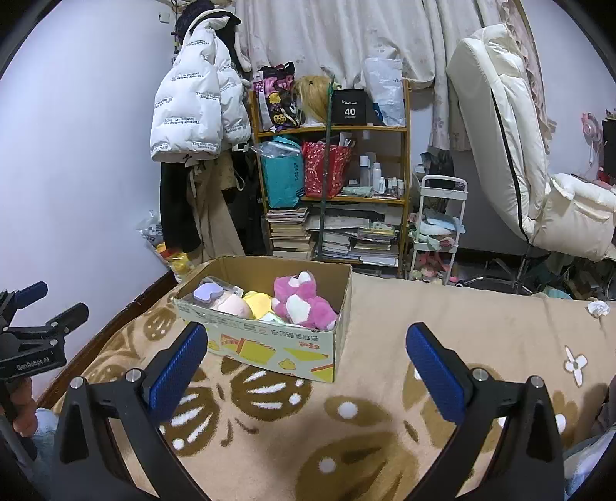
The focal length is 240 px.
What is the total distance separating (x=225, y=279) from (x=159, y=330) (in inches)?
7.49

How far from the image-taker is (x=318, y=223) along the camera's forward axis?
1145mm

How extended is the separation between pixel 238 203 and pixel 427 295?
3.383 ft

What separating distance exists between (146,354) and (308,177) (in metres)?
0.924

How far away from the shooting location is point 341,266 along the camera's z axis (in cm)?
35.8

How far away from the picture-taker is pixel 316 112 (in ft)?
3.004

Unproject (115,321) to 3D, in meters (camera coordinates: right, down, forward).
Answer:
(-0.997, 0.345, 0.904)

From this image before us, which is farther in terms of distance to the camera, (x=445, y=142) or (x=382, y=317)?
(x=445, y=142)

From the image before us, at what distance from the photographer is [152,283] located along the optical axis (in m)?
1.160

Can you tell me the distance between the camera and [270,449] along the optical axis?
21.8 centimetres

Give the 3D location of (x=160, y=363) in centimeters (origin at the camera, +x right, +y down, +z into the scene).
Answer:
(-5.4, 4.0, 6.9)

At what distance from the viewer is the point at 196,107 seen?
2.208 ft

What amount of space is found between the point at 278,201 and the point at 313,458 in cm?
100.8

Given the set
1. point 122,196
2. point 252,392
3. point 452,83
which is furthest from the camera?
point 122,196

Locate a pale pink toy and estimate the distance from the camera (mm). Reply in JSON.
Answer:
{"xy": [231, 305], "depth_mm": 309}

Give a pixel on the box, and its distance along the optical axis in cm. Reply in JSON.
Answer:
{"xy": [270, 343], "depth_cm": 27.8}

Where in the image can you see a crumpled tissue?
(599,307)

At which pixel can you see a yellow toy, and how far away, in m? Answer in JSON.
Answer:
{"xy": [258, 303], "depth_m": 0.386}

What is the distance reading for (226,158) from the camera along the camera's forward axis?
1.044 meters

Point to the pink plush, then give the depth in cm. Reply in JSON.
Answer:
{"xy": [304, 305], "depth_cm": 30.7}

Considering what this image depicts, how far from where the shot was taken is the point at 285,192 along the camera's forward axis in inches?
40.98

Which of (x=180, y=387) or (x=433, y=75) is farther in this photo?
(x=433, y=75)
